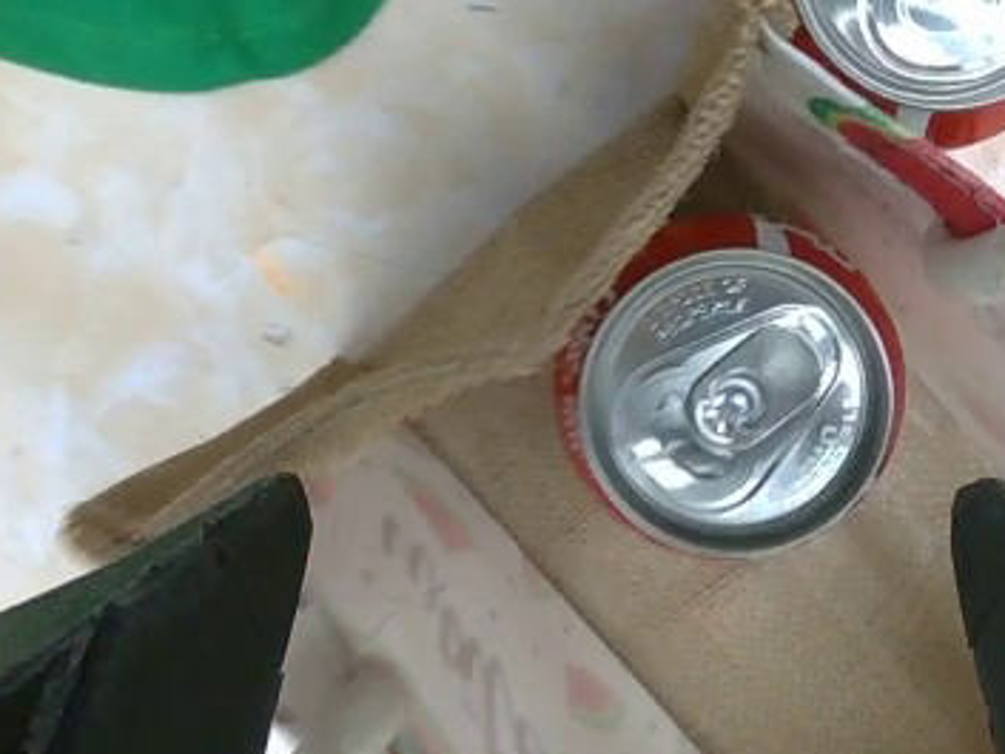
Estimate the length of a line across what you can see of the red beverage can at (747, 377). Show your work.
True size ≈ 5.9 cm
Opposite edges: (615, 510), (855, 270)
Size in the image = √((855 − 615)² + (510 − 270)²) = 339 px
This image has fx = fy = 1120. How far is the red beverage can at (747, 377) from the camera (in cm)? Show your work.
Depth = focal length × true size ÷ size in the image = 1120 × 5.9 ÷ 339 = 19.5 cm
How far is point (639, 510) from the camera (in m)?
0.196
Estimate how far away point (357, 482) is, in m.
0.240
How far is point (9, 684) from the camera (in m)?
0.081
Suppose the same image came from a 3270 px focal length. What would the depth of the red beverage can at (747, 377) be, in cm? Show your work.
Depth = focal length × true size ÷ size in the image = 3270 × 5.9 ÷ 339 = 56.9 cm
